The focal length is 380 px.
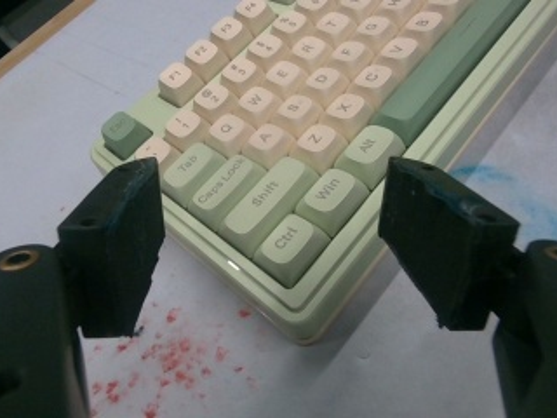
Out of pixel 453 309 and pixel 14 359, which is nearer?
pixel 14 359

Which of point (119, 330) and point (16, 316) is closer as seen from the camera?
point (16, 316)

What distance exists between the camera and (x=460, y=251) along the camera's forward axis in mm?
89

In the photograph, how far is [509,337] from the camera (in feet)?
0.26

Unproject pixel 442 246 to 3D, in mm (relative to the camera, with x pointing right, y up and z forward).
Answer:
(40, -9, 96)

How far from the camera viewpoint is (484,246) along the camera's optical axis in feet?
0.28

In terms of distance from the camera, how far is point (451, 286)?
0.09m

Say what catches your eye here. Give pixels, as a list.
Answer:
- keyboard (293, 112)

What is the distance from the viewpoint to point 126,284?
8.2 centimetres

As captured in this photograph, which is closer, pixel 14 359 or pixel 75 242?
pixel 14 359

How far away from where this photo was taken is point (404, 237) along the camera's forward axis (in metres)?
0.12

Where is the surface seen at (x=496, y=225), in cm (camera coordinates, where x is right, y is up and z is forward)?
(4.6, -0.3, 8.2)

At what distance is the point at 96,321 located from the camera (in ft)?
0.26

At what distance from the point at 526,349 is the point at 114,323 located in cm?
8.3

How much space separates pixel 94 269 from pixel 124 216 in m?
0.01

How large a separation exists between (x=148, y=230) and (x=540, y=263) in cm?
8.6

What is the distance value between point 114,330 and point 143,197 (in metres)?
0.03

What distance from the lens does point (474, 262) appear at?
86 mm
